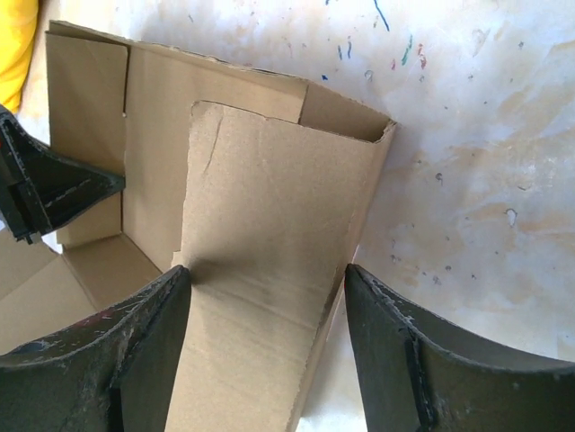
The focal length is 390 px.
Please identify which of the spot at x=127, y=391 and the spot at x=500, y=157 is nearest the camera.
[A] the spot at x=500, y=157
[B] the spot at x=127, y=391
Answer:
B
How much more remote from the camera is the spot at x=370, y=347 than the spot at x=513, y=399?
[A] 37 mm
[B] 63 mm
Answer:
B
Compute the norm of the vector from the spot at x=408, y=309 to the spot at x=17, y=248.
[A] 388 mm
[B] 810 mm
Answer:
A
In the actual world, the spot at x=500, y=157 is how far from the spot at x=492, y=58?
[A] 4 mm
[B] 18 mm
[C] 35 mm
[D] 9 mm
Answer:
C
Say how far the spot at x=127, y=391 is from the spot at x=370, y=347.
[A] 65 mm
[B] 95 mm
Answer:
A
Please tell me the depth of the spot at x=17, y=248 as seen from the camera.
[A] 130 mm
[B] 599 mm
[C] 216 mm
[D] 360 mm
Answer:
D
Checking: how far is the spot at x=408, y=309 from my camera right now?
[A] 46 mm
[B] 219 mm
[C] 100 mm
[D] 21 mm
Answer:
C
Depth reading at the spot at x=492, y=58?
[A] 208 mm
[B] 140 mm
Answer:
B
